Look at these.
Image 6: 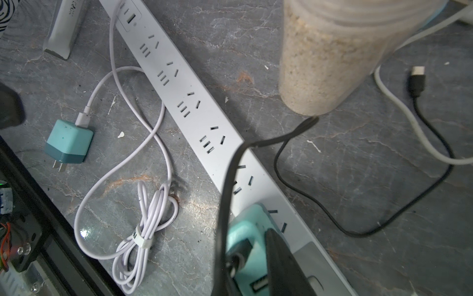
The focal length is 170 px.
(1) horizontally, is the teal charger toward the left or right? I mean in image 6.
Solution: left
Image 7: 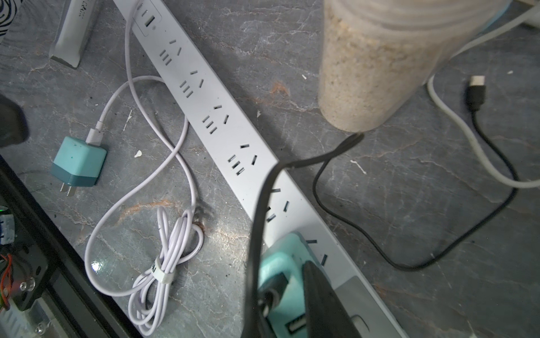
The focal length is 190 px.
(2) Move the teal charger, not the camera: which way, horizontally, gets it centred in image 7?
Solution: right
